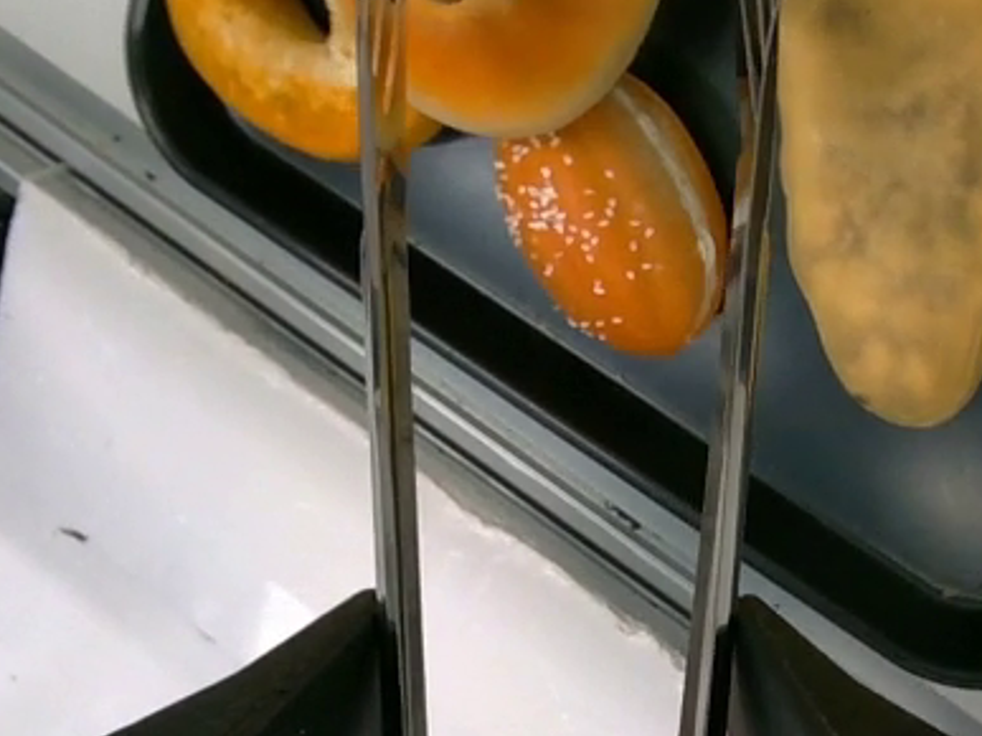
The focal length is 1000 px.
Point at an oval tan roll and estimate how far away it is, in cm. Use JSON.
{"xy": [917, 138], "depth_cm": 22.3}
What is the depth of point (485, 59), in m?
0.22
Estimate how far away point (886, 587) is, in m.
0.31
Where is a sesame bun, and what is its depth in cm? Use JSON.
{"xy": [617, 216], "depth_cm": 25.0}
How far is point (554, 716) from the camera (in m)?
0.38
